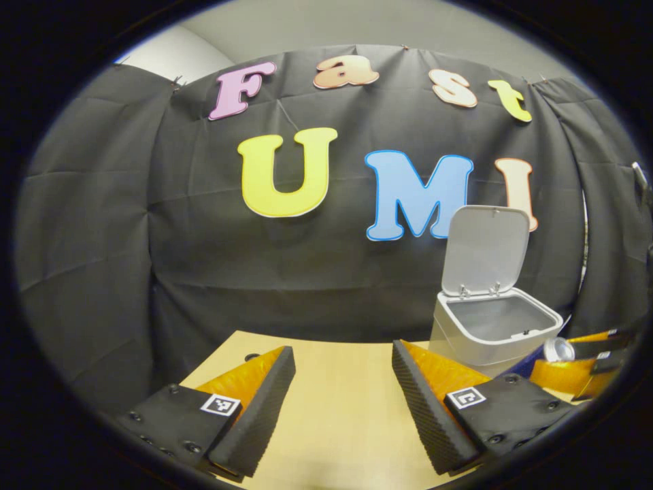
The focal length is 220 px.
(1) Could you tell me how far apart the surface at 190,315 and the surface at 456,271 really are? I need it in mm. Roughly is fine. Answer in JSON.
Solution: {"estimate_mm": 1001}
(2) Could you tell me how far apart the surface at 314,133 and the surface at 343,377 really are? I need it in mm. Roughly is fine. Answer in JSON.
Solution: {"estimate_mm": 846}
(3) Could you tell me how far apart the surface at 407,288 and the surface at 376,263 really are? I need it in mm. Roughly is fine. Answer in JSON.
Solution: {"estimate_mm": 148}
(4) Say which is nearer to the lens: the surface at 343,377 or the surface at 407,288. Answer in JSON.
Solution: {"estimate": "surface at 343,377"}
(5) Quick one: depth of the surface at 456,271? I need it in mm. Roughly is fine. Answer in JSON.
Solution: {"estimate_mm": 381}
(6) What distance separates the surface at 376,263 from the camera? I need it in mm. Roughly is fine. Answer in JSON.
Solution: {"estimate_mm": 680}
